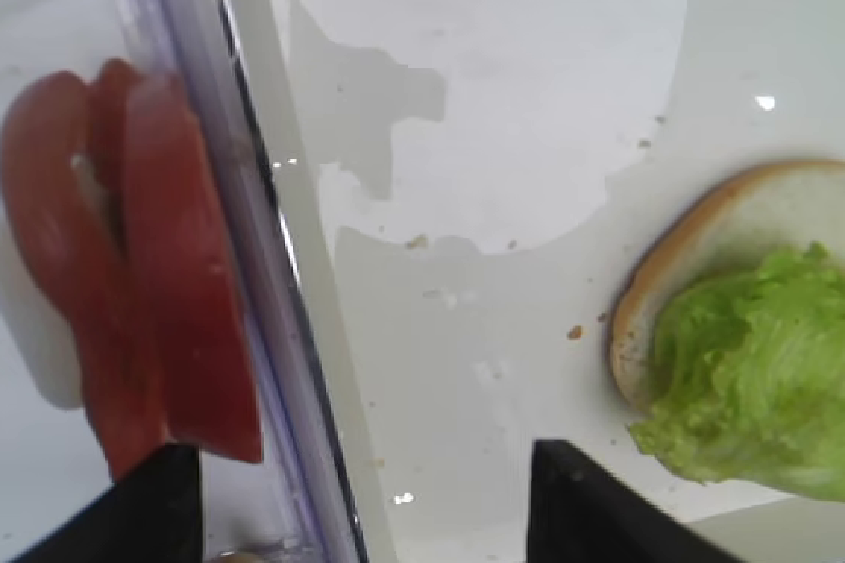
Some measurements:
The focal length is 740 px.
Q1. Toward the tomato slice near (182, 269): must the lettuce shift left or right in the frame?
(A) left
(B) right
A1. A

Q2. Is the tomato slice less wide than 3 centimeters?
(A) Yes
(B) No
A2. A

